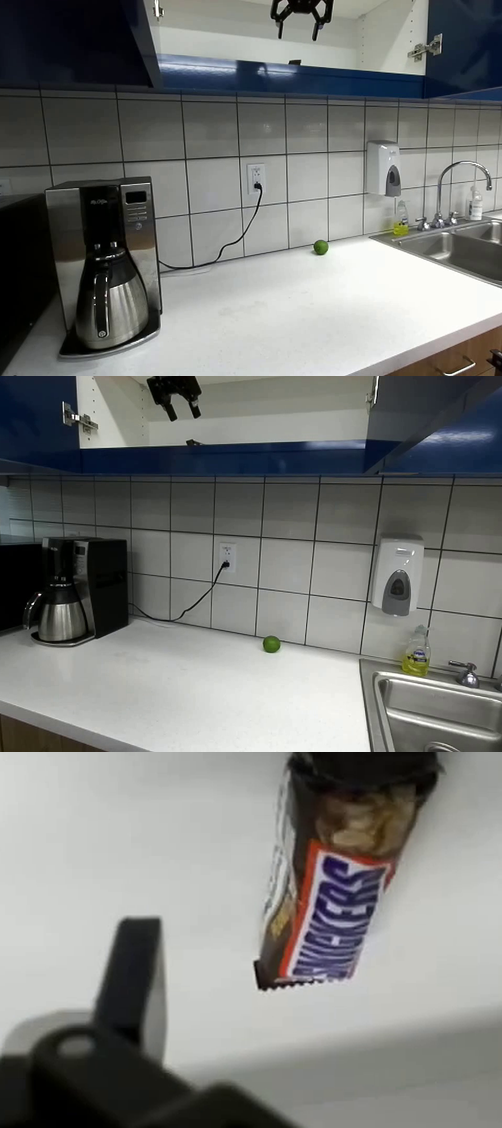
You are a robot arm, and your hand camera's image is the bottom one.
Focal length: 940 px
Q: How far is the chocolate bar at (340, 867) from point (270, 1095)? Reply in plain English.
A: Estimated: 25.3 centimeters.
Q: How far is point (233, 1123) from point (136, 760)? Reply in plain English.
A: Estimated: 13.6 centimeters.
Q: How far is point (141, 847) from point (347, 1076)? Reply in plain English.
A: Estimated: 22.0 centimeters.
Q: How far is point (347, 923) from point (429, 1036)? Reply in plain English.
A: Estimated: 18.1 centimeters.
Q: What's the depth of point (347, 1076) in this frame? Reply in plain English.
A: Estimated at 43.7 centimeters.
